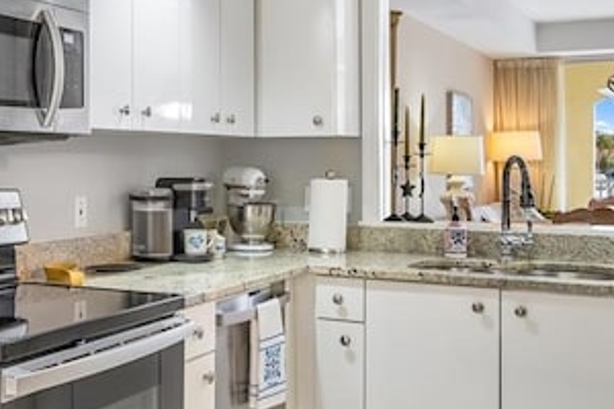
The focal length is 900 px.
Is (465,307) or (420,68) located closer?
(465,307)

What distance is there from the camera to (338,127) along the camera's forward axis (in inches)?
138

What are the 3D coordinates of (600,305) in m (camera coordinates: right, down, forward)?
(0.86, 0.30, 2.86)

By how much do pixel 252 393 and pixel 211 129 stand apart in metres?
0.95

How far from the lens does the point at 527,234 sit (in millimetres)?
3494

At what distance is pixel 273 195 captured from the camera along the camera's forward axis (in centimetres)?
384

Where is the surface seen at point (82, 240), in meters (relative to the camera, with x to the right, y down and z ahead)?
(-0.74, 0.12, 2.94)

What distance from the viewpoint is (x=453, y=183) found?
175 inches

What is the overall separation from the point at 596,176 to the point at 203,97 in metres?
6.25

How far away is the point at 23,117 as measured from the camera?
2156 mm

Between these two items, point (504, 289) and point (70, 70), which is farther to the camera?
point (504, 289)

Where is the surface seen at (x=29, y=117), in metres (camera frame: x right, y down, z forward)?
(-0.69, -0.22, 2.18)

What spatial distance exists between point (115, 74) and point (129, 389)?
979 mm

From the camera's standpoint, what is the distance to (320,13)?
3466 millimetres

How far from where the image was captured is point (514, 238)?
137 inches

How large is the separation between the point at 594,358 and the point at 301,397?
96cm

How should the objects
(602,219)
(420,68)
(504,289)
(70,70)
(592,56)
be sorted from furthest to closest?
(592,56)
(420,68)
(602,219)
(504,289)
(70,70)

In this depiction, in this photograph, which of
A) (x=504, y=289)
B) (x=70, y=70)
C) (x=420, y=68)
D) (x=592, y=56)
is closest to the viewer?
(x=70, y=70)

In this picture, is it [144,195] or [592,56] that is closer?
[144,195]

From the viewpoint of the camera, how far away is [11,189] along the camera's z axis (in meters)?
2.61

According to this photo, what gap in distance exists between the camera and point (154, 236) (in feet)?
10.3

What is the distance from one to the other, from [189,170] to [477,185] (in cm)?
463

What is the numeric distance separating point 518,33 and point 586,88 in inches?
58.3
